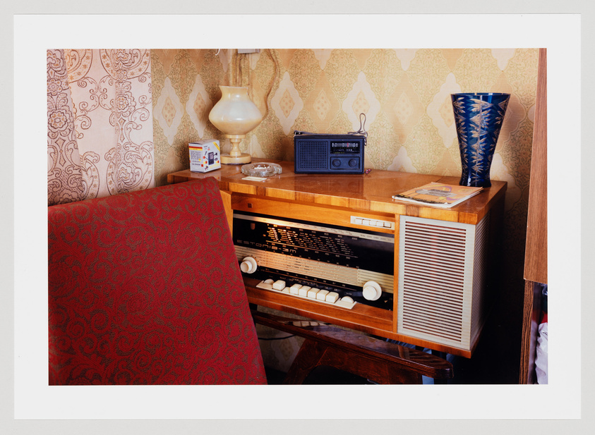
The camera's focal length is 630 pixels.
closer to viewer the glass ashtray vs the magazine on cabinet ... the magazine on cabinet
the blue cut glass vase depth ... 1.81 m
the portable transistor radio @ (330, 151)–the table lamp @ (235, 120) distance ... 0.35 m
